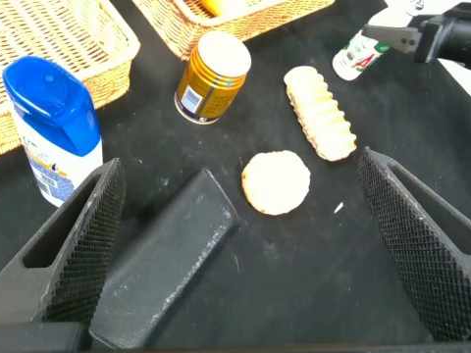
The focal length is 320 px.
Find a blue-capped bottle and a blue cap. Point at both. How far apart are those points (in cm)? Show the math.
Blue-capped bottle: pixel (55, 118), depth ≈ 16.6 cm
Blue cap: pixel (50, 97), depth ≈ 16.7 cm
Gap in the image plane ≈ 1.1 cm
Depth gap = 16.7 - 16.6 = 0.1 cm
Total distance = √(gap in the image plane² + depth gap²) = √(1.1² + 0.1²) = 1.1 cm
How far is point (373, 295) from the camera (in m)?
0.389
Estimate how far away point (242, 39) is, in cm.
46.7
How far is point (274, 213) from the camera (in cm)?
36.2
